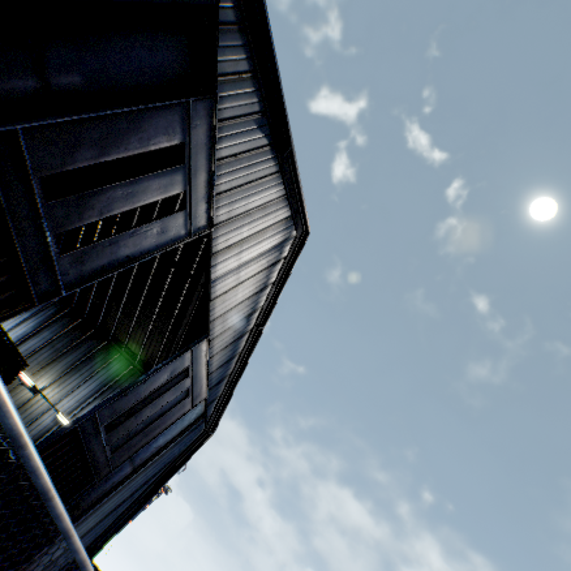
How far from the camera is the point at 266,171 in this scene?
16323 mm

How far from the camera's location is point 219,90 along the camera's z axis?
41.4ft

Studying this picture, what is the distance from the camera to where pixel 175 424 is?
68.5 ft

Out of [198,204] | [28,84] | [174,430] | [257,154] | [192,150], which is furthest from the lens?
[174,430]

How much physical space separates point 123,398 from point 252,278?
7415 mm

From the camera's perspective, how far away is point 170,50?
11.3 metres

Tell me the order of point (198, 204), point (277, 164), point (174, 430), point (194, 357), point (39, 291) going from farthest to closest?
point (174, 430)
point (194, 357)
point (277, 164)
point (198, 204)
point (39, 291)

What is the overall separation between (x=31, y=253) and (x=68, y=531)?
968 cm

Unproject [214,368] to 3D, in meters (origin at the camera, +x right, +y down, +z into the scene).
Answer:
(-3.64, 4.22, 21.16)

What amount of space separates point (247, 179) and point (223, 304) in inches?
231

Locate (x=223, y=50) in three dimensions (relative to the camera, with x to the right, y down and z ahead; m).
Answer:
(-1.77, -6.60, 12.00)

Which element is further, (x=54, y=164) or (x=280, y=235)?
(x=280, y=235)

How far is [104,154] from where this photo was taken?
10643 mm

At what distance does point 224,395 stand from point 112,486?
7.00 m

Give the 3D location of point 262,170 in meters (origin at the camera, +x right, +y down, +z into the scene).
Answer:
(-0.91, -4.38, 16.10)

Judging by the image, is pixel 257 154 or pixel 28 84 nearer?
pixel 28 84

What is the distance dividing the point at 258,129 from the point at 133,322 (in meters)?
17.3

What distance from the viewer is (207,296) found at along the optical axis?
1746cm

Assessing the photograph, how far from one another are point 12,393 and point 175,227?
20005mm

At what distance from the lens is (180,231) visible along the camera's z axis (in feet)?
46.2

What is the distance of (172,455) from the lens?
2247 centimetres

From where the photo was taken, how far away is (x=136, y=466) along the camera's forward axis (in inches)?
785

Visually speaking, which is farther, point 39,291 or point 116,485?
point 116,485
